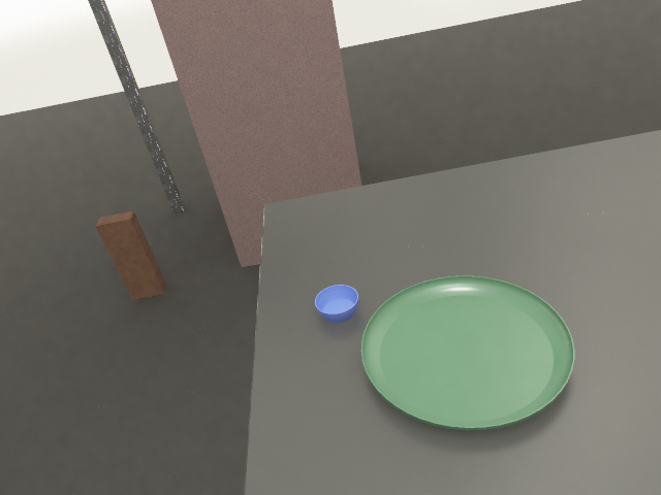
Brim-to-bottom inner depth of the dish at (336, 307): 19mm
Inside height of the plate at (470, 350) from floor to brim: 17mm
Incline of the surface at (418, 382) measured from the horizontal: 0 deg
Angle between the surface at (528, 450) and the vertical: 90 deg
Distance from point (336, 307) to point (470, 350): 186mm
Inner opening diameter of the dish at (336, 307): 55mm
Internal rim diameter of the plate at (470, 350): 229mm
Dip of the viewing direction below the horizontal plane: 34 deg
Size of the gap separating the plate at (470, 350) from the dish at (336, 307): 30mm
